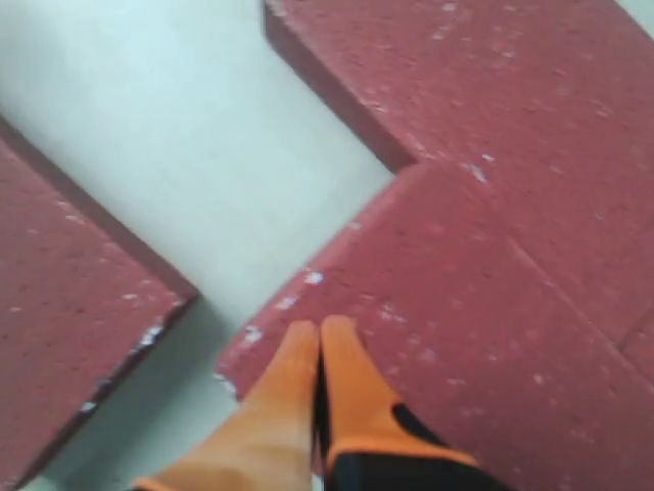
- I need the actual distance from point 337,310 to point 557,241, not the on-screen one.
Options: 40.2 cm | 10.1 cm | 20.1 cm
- 10.1 cm
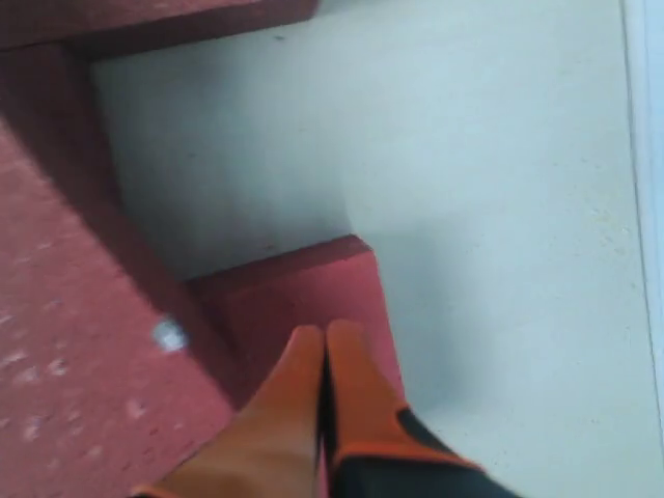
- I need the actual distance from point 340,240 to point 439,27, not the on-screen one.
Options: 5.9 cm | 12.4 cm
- 12.4 cm
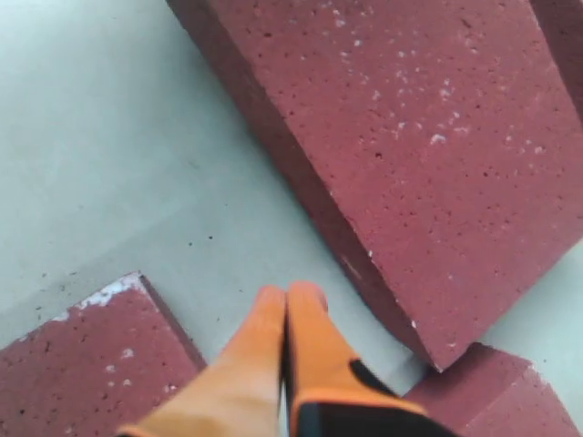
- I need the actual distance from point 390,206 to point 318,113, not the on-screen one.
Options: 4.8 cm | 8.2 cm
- 4.8 cm
